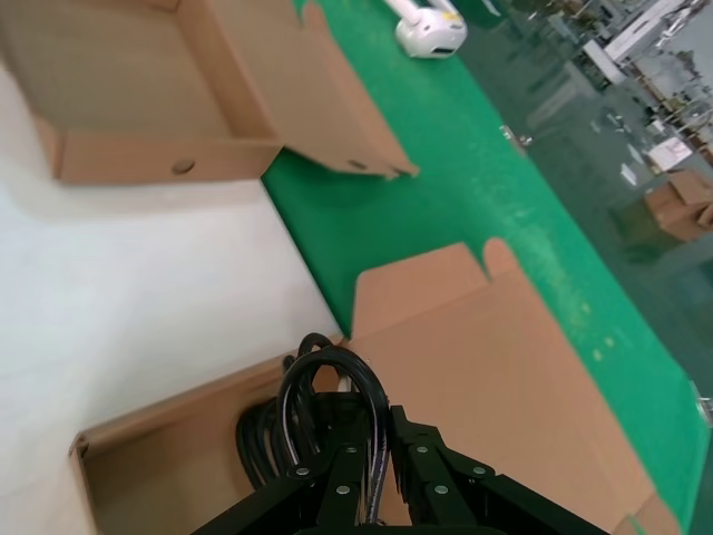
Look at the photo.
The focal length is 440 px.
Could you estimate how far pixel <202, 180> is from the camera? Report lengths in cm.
39.1 centimetres.
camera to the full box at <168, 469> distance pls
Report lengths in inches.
10.5 inches.
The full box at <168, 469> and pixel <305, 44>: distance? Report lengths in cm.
52.4 centimetres.
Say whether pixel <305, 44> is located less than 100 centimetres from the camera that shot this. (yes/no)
Yes.
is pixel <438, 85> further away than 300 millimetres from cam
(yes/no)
Yes.
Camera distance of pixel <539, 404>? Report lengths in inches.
14.8 inches.
